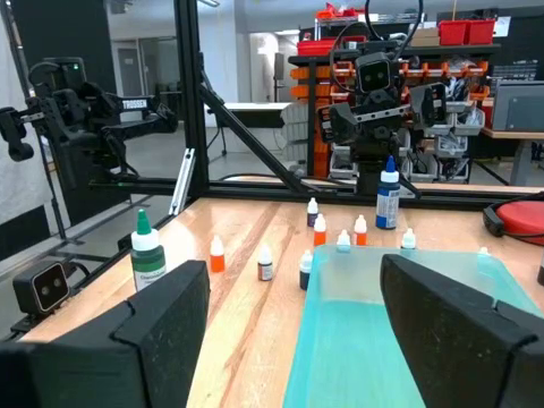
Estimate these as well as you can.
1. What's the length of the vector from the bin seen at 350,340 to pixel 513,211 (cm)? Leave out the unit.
41.3
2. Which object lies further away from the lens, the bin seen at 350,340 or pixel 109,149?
pixel 109,149
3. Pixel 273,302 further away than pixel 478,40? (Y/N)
N.
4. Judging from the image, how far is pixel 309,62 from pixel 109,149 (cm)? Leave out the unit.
175.3
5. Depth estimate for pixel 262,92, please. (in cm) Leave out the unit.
460.5
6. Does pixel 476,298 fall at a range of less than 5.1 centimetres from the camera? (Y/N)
N.
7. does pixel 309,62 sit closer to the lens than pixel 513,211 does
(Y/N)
N.
